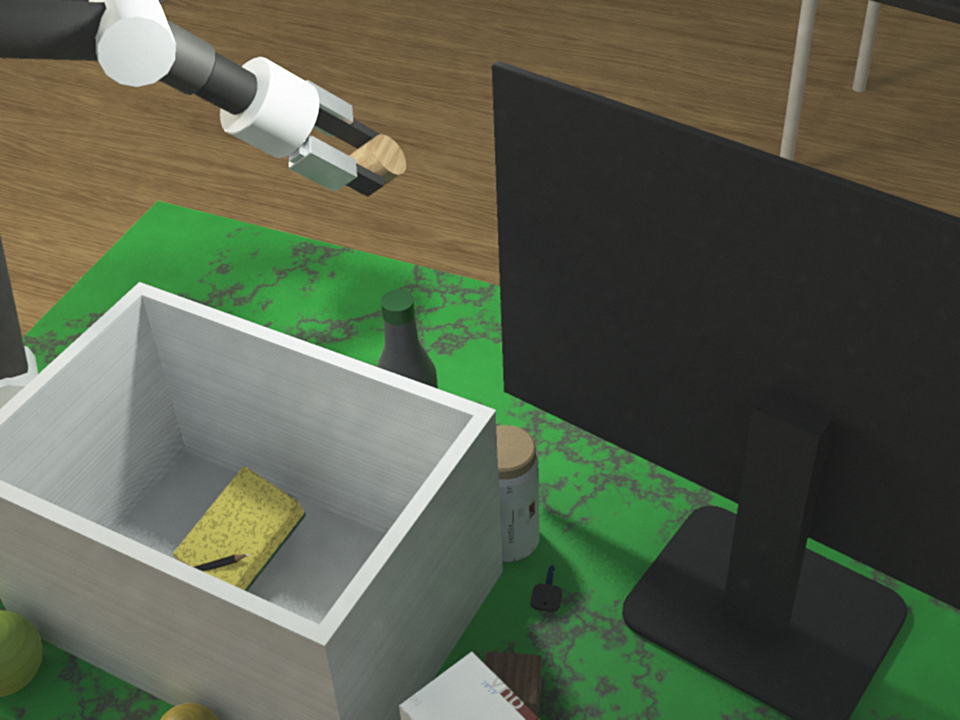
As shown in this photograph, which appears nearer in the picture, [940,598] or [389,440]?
[940,598]

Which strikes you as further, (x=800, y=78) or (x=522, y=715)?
(x=800, y=78)

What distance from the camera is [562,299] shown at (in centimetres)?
109.6

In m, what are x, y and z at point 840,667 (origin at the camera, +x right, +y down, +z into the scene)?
(0.315, 0.269, 1.138)

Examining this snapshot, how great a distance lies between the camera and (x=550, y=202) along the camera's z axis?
3.395ft

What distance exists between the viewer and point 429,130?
2869 mm

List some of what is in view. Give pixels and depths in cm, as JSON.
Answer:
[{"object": "key", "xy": [546, 594], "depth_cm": 121.4}, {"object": "sponge", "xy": [242, 529], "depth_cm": 119.6}]

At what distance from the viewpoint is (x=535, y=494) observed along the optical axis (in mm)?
1198

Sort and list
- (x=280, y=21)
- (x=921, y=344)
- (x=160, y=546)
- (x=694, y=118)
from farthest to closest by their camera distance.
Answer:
(x=280, y=21), (x=694, y=118), (x=160, y=546), (x=921, y=344)

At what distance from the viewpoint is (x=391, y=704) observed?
1082mm

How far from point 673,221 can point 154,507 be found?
63.5cm

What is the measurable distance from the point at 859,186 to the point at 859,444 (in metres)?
0.225

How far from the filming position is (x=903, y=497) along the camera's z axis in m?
0.993

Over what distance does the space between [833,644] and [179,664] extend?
1.862ft

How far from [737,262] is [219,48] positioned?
2.454 meters

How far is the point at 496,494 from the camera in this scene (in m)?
1.156

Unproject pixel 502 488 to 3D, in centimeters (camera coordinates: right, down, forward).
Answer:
(2.0, 11.5, 116.8)

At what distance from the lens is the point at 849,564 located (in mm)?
1230
